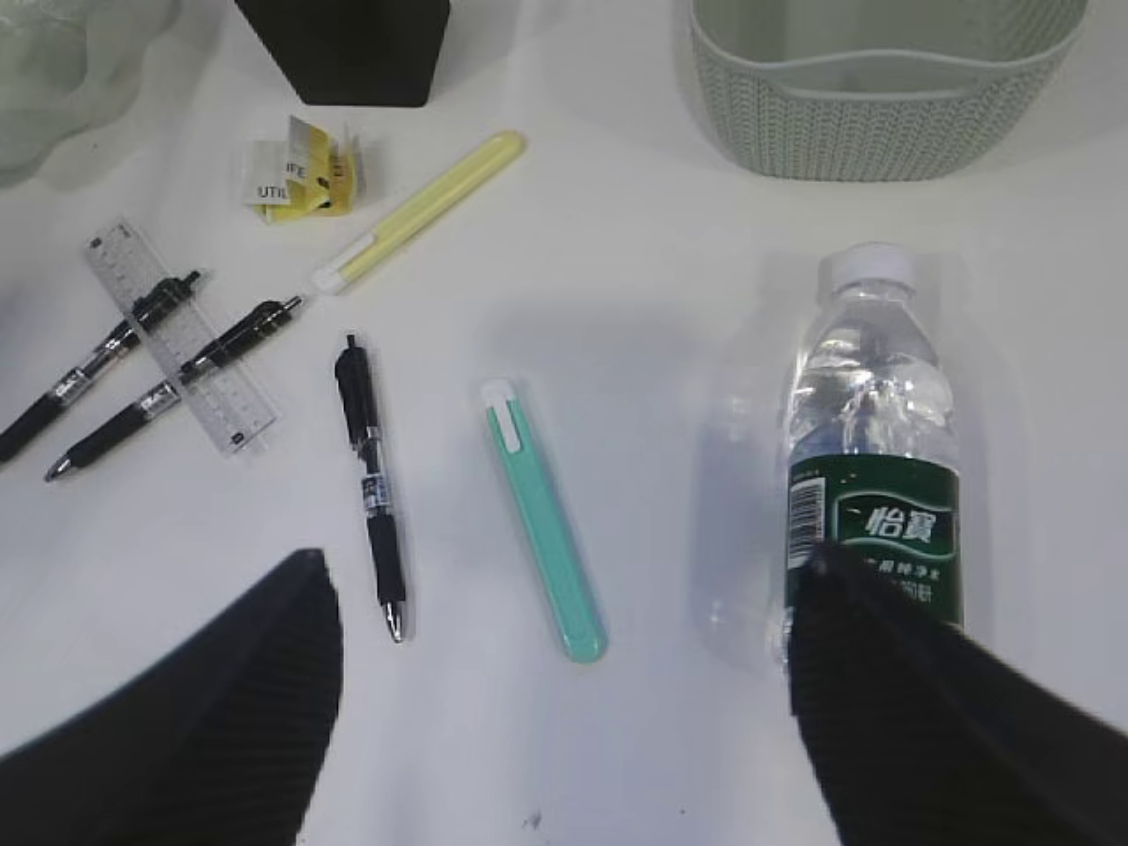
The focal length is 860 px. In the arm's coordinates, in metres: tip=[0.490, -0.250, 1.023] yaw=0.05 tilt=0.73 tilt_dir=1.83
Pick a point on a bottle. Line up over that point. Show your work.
Bottle: pixel (868, 422)
Going straight down, the gripper lands at: (658, 619)
Error right in the picture ≈ 0.080 m
Error up in the picture ≈ 0.066 m
Picture right, in the arm's axes = (cos(yaw), sin(yaw)) = (cos(0.05), sin(0.05)) = (0.999, 0.050)
Picture up, in the arm's axes = (-sin(yaw), cos(yaw)) = (-0.050, 0.999)
Move = error right × picture right + error up × picture up = 0.080 × (0.999, 0.050) + 0.066 × (-0.050, 0.999) = (0.077, 0.070) m
Goal = tip + move = (0.490, -0.250) + (0.077, 0.070) = (0.567, -0.180) m
Distance to move = √(0.077² + 0.070²) = 0.104 m
Lined up before the move (within 0.02 m)? 0.104 ≥ 0.02, so no
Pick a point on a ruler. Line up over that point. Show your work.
Ruler: pixel (224, 400)
Going straight down, the gripper lands at: (658, 619)
Error right in the picture ≈ -0.207 m
Error up in the picture ≈ 0.107 m
Picture right, in the arm's axes = (cos(yaw), sin(yaw)) = (cos(0.05), sin(0.05)) = (0.999, 0.050)
Picture up, in the arm's axes = (-sin(yaw), cos(yaw)) = (-0.050, 0.999)
Move = error right × picture right + error up × picture up = -0.207 × (0.999, 0.050) + 0.107 × (-0.050, 0.999) = (-0.212, 0.097) m
Goal = tip + move = (0.490, -0.250) + (-0.212, 0.097) = (0.278, -0.153) m
Distance to move = √((-0.212)² + 0.097²) = 0.233 m
Lined up before the move (within 0.02 m)? 0.233 ≥ 0.02, so no
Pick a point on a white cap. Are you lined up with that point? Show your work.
White cap: pixel (875, 259)
Going straight down, the gripper lands at: (658, 619)
Error right in the picture ≈ 0.093 m
Error up in the picture ≈ 0.137 m
Picture right, in the arm's axes = (cos(yaw), sin(yaw)) = (cos(0.05), sin(0.05)) = (0.999, 0.050)
Picture up, in the arm's axes = (-sin(yaw), cos(yaw)) = (-0.050, 0.999)
Move = error right × picture right + error up × picture up = 0.093 × (0.999, 0.050) + 0.137 × (-0.050, 0.999) = (0.086, 0.142) m
Goal = tip + move = (0.490, -0.250) + (0.086, 0.142) = (0.576, -0.108) m
Distance to move = √(0.086² + 0.142²) = 0.166 m
Lined up (within 0.02 m)? 0.166 ≥ 0.02, so no
